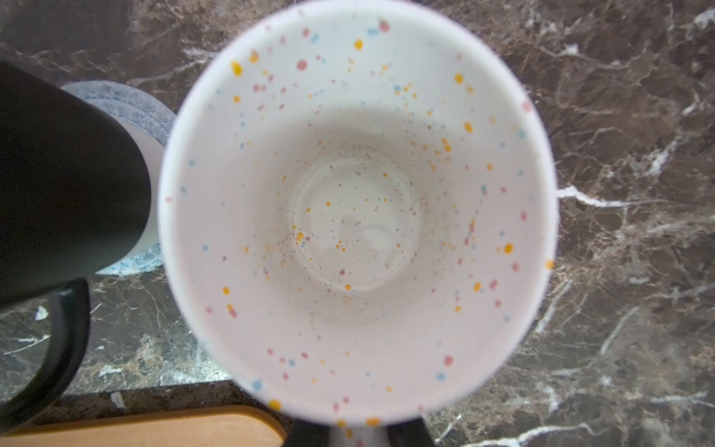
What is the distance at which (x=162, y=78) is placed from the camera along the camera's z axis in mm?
149

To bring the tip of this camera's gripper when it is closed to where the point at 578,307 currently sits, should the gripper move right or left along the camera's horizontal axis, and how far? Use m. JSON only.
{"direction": "right", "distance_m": 0.161}

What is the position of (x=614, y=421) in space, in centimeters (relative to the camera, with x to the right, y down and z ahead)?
(19.6, 14.0, 18.9)

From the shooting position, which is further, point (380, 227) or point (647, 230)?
point (647, 230)

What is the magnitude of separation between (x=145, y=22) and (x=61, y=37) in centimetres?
4.8

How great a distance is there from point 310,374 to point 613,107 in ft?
0.783

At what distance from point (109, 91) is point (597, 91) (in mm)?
302

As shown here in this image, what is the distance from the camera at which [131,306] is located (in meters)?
0.158

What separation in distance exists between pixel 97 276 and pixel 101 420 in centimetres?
8.3

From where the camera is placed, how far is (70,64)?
145 millimetres

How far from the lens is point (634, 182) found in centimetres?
17.4

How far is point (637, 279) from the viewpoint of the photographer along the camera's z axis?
180 millimetres

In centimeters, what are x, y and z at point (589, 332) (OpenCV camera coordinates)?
(17.0, 7.3, 18.1)

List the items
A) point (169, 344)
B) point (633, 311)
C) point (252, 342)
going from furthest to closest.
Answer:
1. point (633, 311)
2. point (169, 344)
3. point (252, 342)

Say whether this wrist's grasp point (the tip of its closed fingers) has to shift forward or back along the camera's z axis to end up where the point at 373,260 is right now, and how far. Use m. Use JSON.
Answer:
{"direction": "forward", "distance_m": 0.046}

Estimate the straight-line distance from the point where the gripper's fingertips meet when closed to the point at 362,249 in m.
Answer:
0.059

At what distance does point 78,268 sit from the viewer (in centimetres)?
9.2

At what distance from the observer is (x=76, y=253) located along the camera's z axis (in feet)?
0.280

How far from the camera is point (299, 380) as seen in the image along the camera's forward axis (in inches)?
2.36

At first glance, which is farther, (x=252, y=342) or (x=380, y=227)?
(x=380, y=227)

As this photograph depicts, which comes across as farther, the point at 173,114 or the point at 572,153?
the point at 572,153

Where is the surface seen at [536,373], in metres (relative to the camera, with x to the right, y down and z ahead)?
(0.131, 0.101, 0.181)

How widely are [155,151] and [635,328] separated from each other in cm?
33.2

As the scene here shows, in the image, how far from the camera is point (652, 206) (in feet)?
0.577

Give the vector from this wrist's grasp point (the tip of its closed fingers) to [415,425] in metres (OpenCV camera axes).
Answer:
(0.015, -0.006, -0.036)

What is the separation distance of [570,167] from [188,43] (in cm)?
25.4

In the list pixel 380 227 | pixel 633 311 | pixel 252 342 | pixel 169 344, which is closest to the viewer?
pixel 252 342
